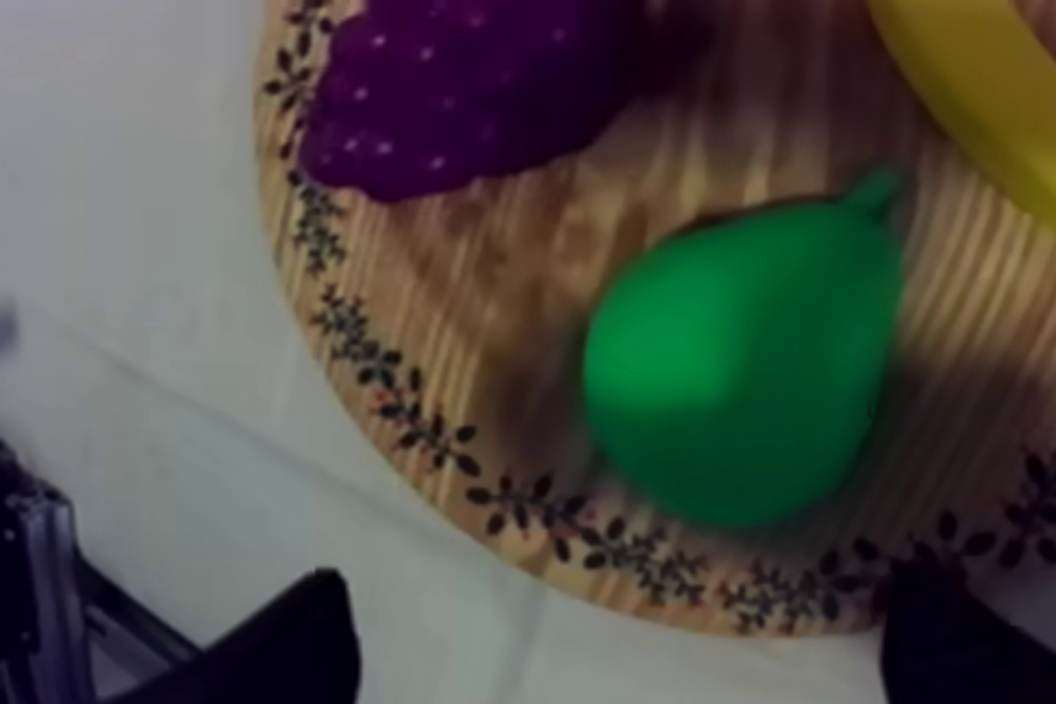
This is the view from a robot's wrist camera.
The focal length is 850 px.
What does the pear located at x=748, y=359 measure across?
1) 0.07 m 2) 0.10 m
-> 1
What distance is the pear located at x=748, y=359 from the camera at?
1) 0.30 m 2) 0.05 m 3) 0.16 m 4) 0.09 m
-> 3
